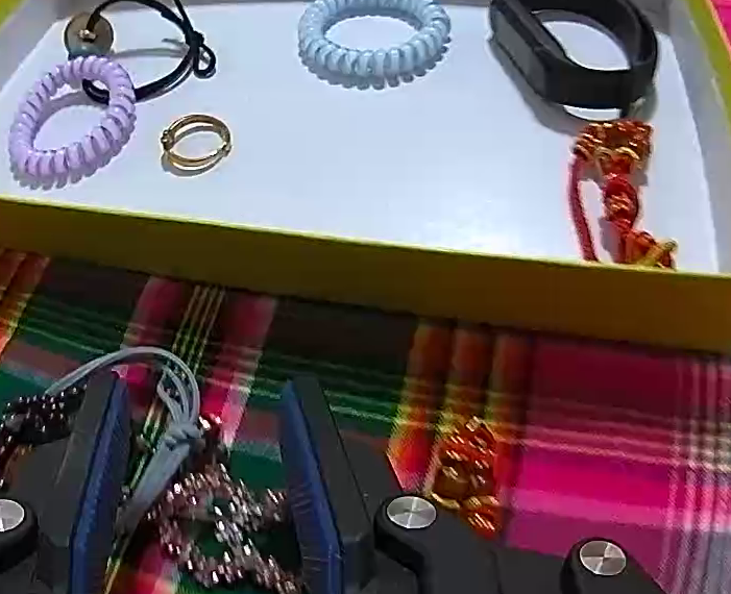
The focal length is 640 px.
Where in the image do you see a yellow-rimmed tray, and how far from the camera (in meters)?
(340, 257), 0.143 meters

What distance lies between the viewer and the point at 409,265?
14.0 centimetres

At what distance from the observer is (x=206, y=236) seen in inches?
5.75

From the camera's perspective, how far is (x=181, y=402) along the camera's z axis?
0.466ft

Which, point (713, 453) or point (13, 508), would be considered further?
point (713, 453)

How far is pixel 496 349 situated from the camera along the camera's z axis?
15.5 centimetres

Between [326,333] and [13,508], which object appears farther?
[326,333]

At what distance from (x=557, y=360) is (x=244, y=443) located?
0.255ft

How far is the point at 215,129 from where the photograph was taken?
20.0cm

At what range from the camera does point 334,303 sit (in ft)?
0.544

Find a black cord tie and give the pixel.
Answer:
(152, 39)

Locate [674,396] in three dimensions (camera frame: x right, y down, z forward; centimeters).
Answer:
(7.8, 2.5, 14.5)

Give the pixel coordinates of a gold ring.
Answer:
(196, 140)

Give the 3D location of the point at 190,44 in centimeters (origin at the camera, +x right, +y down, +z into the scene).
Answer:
(-6.3, -9.4, 21.9)

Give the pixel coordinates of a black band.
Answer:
(575, 41)

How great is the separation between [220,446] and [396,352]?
0.048 metres

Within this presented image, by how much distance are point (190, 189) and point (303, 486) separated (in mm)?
122

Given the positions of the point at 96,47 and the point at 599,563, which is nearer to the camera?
the point at 599,563

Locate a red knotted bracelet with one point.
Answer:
(616, 190)

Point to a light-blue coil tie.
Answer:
(373, 35)

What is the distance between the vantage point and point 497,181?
0.181 m

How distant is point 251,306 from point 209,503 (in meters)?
0.055

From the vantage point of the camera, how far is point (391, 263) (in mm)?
140
